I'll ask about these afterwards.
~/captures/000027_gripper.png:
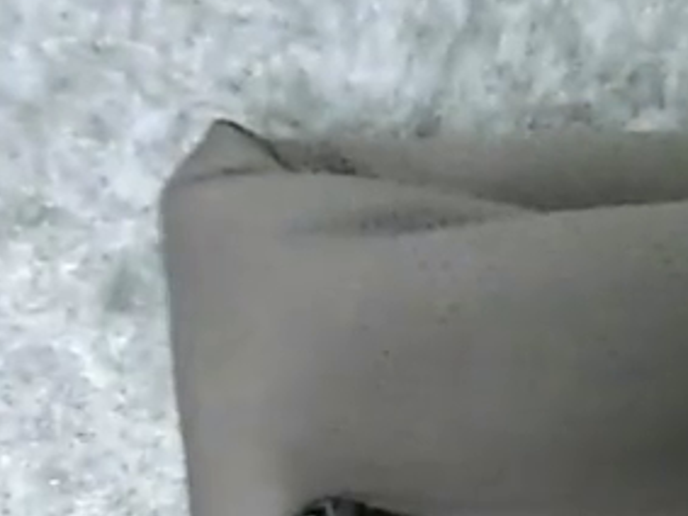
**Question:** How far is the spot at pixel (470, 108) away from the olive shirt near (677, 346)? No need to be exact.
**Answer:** 4cm

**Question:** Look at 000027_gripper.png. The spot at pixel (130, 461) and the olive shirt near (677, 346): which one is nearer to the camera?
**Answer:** the olive shirt near (677, 346)

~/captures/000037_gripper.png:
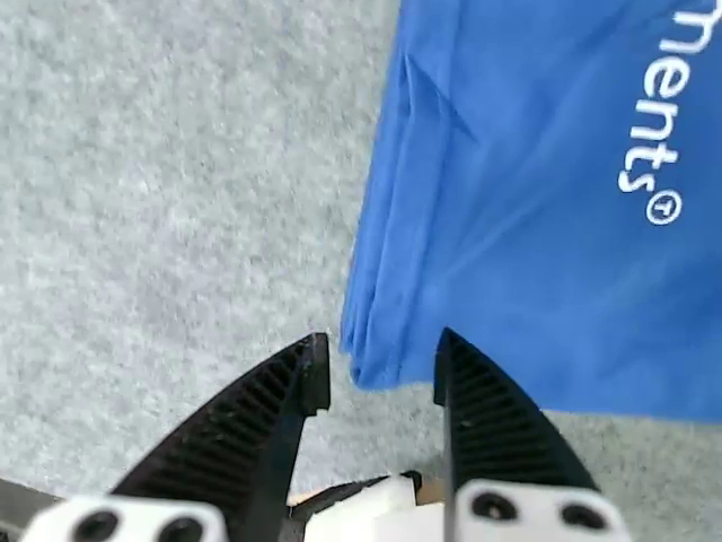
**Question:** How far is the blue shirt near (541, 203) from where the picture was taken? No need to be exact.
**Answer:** 19cm

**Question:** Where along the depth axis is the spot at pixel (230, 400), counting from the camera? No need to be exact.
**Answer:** 10cm

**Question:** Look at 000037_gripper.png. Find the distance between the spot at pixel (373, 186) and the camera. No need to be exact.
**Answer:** 19cm

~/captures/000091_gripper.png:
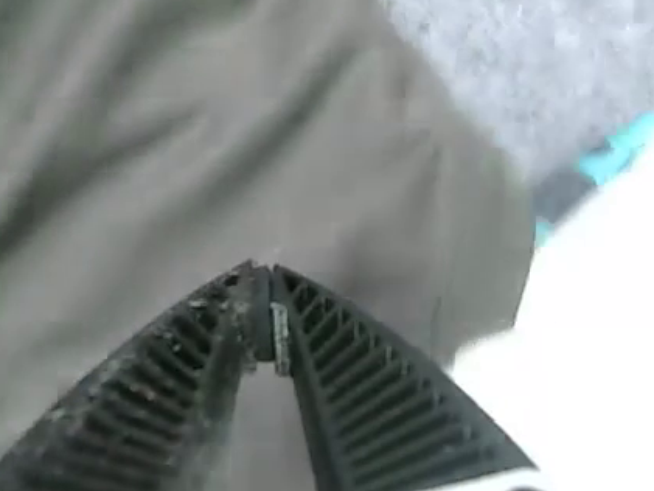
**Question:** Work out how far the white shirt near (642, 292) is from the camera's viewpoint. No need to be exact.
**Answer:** 20cm

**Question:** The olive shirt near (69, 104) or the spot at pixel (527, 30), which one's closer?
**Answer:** the olive shirt near (69, 104)

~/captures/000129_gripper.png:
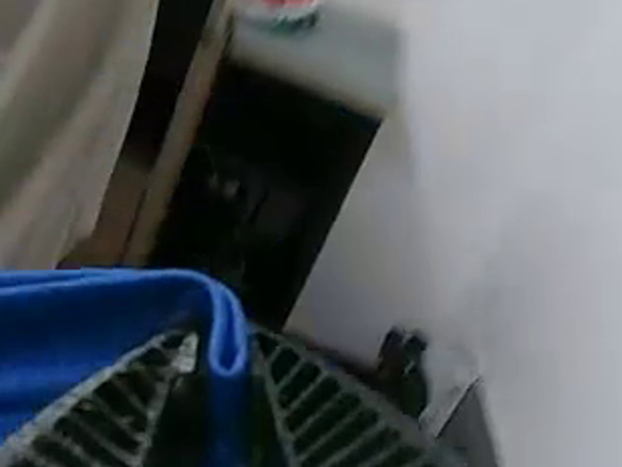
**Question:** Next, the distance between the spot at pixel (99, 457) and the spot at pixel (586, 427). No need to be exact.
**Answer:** 107cm

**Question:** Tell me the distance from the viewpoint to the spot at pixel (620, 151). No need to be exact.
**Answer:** 118cm

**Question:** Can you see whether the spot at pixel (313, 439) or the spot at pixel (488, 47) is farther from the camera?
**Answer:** the spot at pixel (488, 47)

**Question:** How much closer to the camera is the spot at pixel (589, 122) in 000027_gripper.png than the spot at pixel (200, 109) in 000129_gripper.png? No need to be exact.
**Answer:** 79cm

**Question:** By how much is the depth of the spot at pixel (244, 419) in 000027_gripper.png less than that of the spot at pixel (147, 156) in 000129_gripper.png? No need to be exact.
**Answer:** 80cm

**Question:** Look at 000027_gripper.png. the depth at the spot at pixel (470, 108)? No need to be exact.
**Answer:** 13cm

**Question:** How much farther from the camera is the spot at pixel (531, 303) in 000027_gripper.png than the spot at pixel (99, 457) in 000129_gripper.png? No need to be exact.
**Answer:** 2cm

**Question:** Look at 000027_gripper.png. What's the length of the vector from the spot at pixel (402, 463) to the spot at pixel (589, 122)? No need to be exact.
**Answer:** 5cm

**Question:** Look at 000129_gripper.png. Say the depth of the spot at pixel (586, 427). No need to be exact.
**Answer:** 110cm

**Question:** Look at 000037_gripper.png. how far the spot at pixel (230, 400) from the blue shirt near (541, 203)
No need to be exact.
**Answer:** 14cm

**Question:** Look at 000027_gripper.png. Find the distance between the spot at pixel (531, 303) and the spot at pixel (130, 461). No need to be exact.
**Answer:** 6cm

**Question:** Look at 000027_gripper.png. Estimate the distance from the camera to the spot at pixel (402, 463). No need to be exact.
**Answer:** 13cm

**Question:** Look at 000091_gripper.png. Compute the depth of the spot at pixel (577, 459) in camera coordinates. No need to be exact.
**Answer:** 20cm

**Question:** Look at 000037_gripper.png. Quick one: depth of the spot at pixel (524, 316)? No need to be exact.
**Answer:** 20cm

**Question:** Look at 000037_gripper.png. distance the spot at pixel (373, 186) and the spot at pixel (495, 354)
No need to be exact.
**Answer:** 9cm

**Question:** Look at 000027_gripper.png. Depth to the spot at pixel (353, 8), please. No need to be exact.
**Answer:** 13cm

